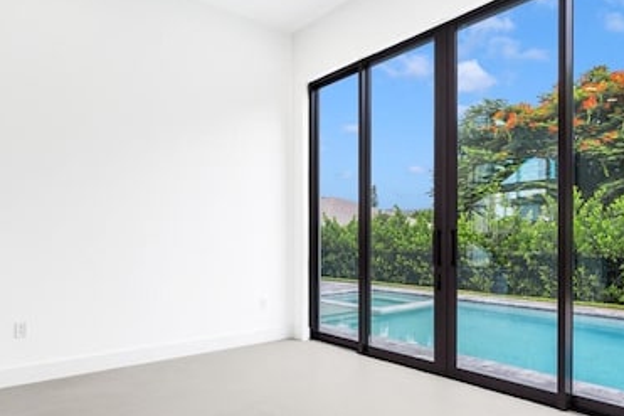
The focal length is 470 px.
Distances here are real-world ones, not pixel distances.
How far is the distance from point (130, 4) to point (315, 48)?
1785mm

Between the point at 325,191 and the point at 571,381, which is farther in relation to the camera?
the point at 325,191

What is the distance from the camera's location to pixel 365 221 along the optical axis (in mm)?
4585

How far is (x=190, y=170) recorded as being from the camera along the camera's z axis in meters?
4.50

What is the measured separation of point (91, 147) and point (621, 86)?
12.5 ft

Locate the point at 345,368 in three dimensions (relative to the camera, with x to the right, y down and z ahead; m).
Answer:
(0.28, 1.37, 3.90)

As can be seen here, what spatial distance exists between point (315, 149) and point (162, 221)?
5.97 feet

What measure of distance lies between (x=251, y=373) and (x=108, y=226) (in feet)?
5.64

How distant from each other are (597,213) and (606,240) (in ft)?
0.57

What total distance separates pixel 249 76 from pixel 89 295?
8.67ft

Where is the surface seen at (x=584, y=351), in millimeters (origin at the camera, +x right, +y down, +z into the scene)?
(1730, 916, 2940)

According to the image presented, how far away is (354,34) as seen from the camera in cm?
459

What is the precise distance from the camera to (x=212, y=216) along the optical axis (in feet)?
15.1

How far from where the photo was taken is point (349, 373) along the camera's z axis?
375 centimetres

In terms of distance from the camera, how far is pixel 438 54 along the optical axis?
3.90 m

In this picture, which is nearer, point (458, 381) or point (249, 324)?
point (458, 381)

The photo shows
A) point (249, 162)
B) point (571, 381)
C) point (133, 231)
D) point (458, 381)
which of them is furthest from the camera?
point (249, 162)

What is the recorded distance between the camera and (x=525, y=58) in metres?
3.43

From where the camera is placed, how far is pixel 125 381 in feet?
11.5

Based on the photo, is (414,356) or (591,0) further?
(414,356)

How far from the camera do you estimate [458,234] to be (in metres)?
3.67

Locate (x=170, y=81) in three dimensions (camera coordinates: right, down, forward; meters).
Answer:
(-1.29, -1.13, 4.44)

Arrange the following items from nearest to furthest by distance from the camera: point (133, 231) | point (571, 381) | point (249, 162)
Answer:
1. point (571, 381)
2. point (133, 231)
3. point (249, 162)
